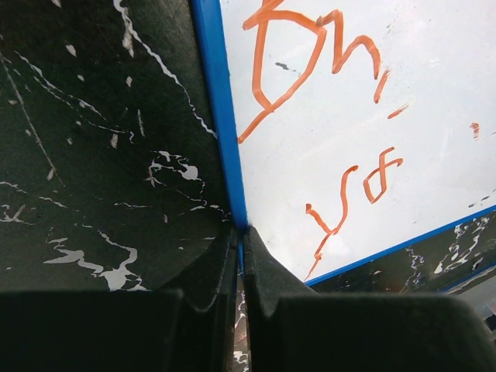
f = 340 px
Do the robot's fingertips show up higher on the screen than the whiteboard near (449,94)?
No
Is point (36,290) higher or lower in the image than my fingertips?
Lower
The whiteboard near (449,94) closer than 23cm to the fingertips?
Yes
